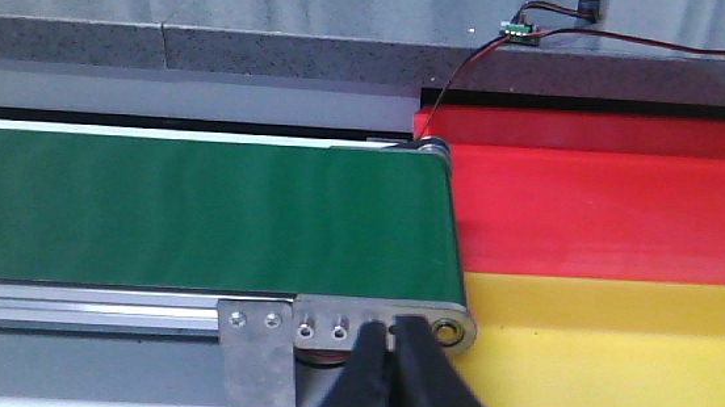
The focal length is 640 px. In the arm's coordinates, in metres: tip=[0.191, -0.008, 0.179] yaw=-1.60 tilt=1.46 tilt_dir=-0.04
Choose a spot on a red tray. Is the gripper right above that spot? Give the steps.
Red tray: at (603, 210)
Spot straight below the gripper: below the picture
Gap right in the picture ≈ 0.166 m
Gap up in the picture ≈ 0.349 m
Picture right, in the arm's axes = (cos(yaw), sin(yaw)) = (cos(-1.60), sin(-1.60)) = (-0.029, -1.000)
Picture up, in the arm's axes = (-sin(yaw), cos(yaw)) = (1.000, -0.029)
Move = gap right * picture right + gap up * picture up = 0.166 * (-0.029, -1.000) + 0.349 * (1.000, -0.029) = (0.344, -0.176) m
Goal = tip + move = (0.191, -0.008) + (0.344, -0.176) = (0.535, -0.184) m
Length of the move = sqrt(0.344^2 + (-0.176)^2) = 0.386 m
Lined up (within 0.02 m)? 0.386 >= 0.02, so no
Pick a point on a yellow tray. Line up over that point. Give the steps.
Yellow tray: at (657, 381)
Spot straight below the gripper: below the picture
Gap right in the picture ≈ 0.143 m
Gap up in the picture ≈ 0.173 m
Picture right, in the arm's axes = (cos(yaw), sin(yaw)) = (cos(-1.60), sin(-1.60)) = (-0.029, -1.000)
Picture up, in the arm's axes = (-sin(yaw), cos(yaw)) = (1.000, -0.029)
Move = gap right * picture right + gap up * picture up = 0.143 * (-0.029, -1.000) + 0.173 * (1.000, -0.029) = (0.169, -0.148) m
Goal = tip + move = (0.191, -0.008) + (0.169, -0.148) = (0.360, -0.156) m
Length of the move = sqrt(0.169^2 + (-0.148)^2) = 0.225 m
Lined up already (within 0.02 m)? 0.225 >= 0.02, so no
